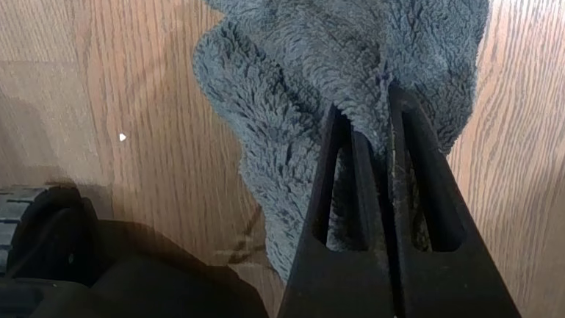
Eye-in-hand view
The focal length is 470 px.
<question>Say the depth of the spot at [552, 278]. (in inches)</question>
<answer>21.9in.</answer>
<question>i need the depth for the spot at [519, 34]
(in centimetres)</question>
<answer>43.2cm.</answer>
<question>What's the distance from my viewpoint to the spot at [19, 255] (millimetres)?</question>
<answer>487mm.</answer>
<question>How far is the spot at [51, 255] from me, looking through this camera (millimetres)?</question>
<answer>528mm.</answer>
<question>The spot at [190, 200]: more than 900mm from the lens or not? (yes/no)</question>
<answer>No.</answer>
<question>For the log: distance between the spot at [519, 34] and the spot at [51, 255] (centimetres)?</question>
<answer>52.2cm.</answer>
